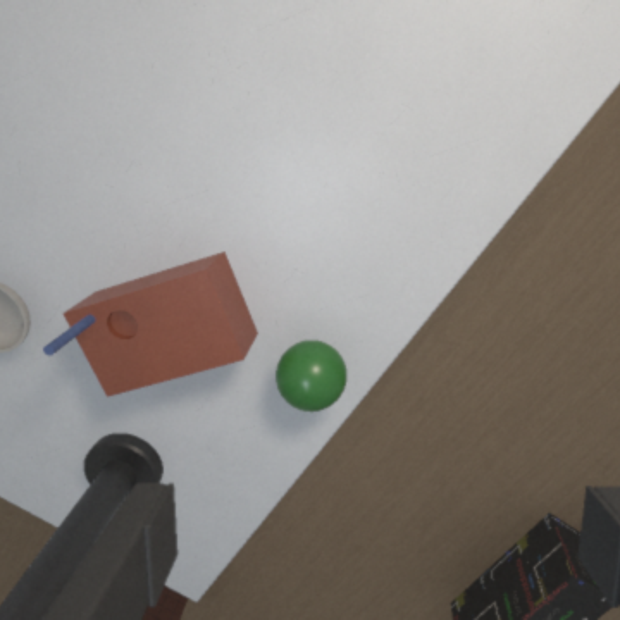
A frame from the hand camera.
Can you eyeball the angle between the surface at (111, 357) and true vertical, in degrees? 90
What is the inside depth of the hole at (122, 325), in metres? 0.008
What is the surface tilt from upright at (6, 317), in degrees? 90
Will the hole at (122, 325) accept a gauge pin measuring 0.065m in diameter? no
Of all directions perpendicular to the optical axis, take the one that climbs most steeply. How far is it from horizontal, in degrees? 22
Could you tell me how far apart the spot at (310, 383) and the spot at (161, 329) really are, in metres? 0.151
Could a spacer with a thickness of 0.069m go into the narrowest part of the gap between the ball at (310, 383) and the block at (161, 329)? no
